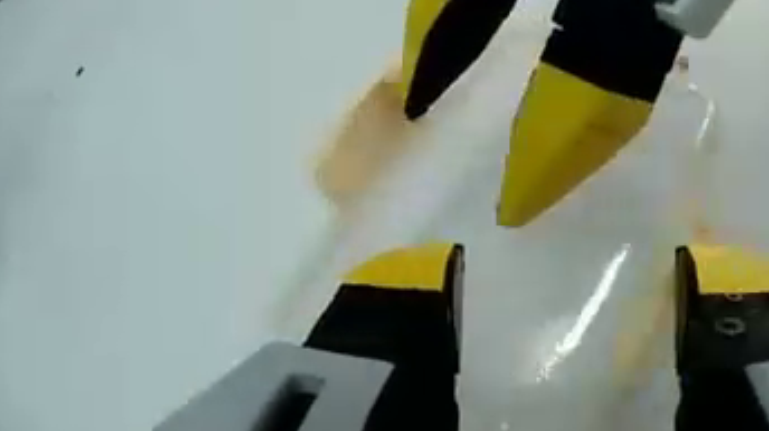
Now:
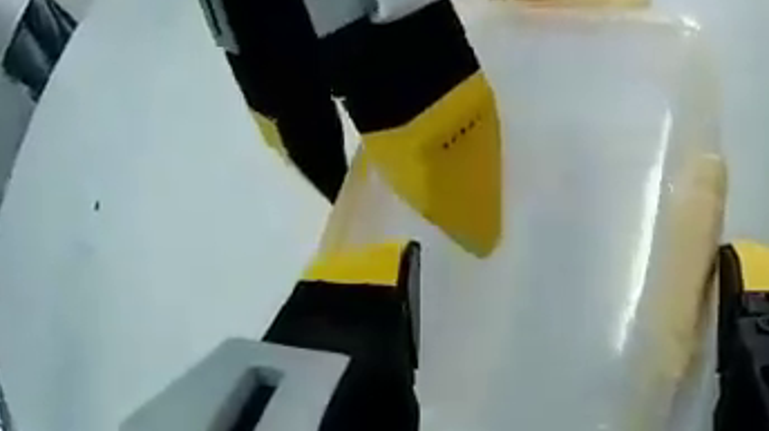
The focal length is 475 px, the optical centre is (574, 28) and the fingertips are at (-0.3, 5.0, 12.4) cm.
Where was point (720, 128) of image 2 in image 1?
[709, 192]
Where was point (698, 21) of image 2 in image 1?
[715, 100]
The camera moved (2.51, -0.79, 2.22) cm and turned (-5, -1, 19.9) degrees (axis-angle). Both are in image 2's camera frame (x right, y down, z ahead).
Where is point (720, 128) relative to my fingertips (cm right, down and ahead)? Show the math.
Same point in image 1: (709, 192)
Lens distortion: too large to triangulate
Depth ≈ 20.4 cm
Right of the camera ≈ 6.6 cm
Down from the camera ≈ 4.5 cm
Offset = (right, down, depth) - fingertips = (6.6, 4.5, 20.4) - (-0.3, 5.0, 12.4) = (6.9, -0.5, 8.0) cm
Would closing now pinch that exact spot? no
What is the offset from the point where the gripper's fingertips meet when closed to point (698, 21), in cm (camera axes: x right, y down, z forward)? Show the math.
Same point in image 1: (715, 100)
Lens distortion: too large to triangulate
Depth ≈ 24.2 cm
Right of the camera ≈ 6.5 cm
Down from the camera ≈ -0.4 cm
Offset = (right, down, depth) - fingertips = (6.5, -0.4, 24.2) - (-0.3, 5.0, 12.4) = (6.8, -5.4, 11.8) cm
Would closing now pinch that exact spot? no
